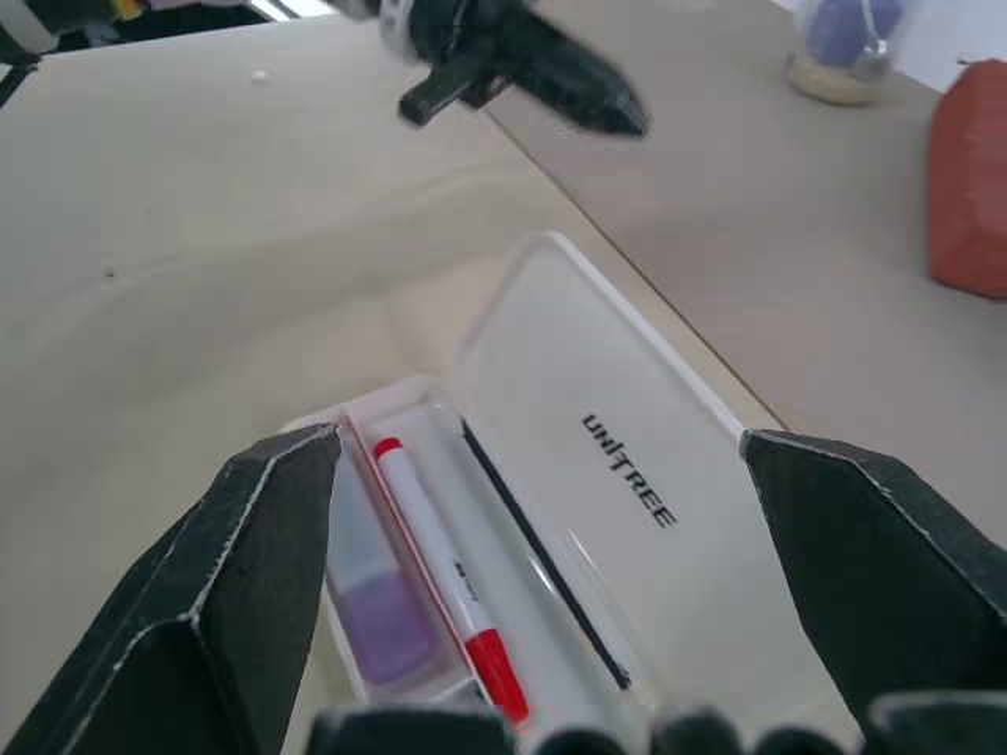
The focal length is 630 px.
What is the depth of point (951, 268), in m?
0.366
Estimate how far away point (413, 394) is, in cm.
30.0
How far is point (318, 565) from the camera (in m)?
0.088
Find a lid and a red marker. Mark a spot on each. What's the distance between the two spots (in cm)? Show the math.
Lid: at (609, 441), depth ~ 23.4 cm
Red marker: at (469, 617), depth ~ 23.0 cm
Gap across the image ~ 8.3 cm
Depth gap = 23.4 - 23.0 = 0.4 cm
Straight-line distance = sqrt(gap across the image**2 + depth gap**2) = sqrt(8.3**2 + 0.4**2) = 8.3 cm
